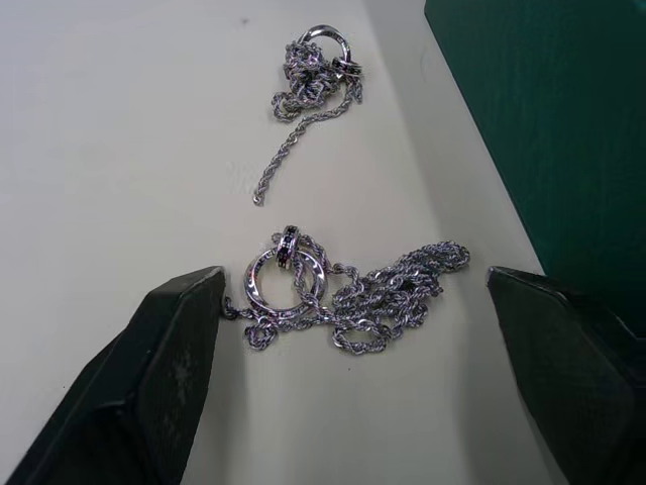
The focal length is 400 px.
Q1. How far back from the lens is the surface at <455, 97>?
A1. Close to 14.4 cm.

Q2. Find the distance between the surface at <142, 319> and the camera.
A2. Somewhere near 6.9 cm.

Q3. Report the depth value at the surface at <608, 286>.
A3. Estimated at 8.0 cm.

